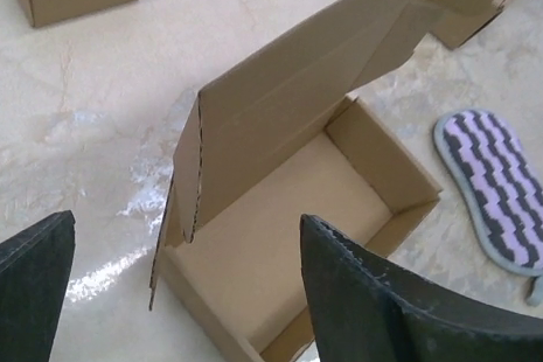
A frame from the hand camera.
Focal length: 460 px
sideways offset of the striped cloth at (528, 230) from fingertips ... right 26.6 cm
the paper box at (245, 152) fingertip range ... 10.9 cm
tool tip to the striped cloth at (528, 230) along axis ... 11.2 cm
